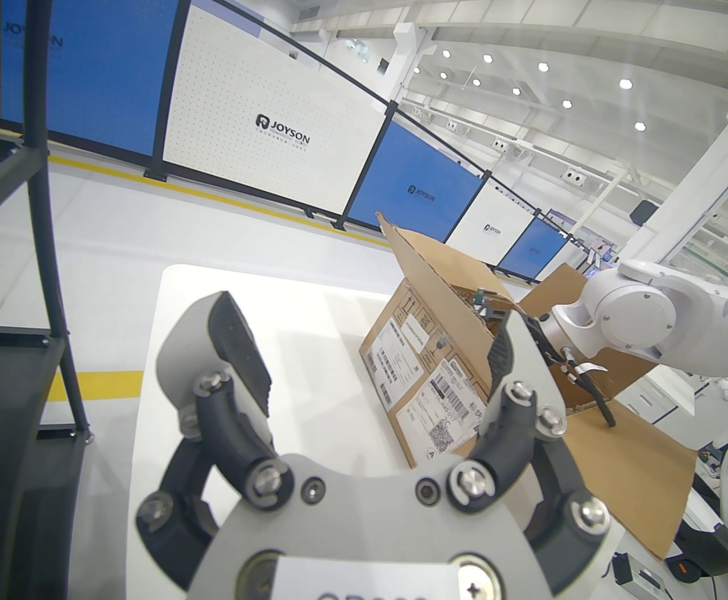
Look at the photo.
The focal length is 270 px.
| camera depth of the surface at column 96, row 545 | 0.5 meters |
| depth at the surface at column 439, row 434 | 0.3 meters |
| farther item, the surface at column 226, row 460 vs the surface at column 487, row 132 | the surface at column 487, row 132 |
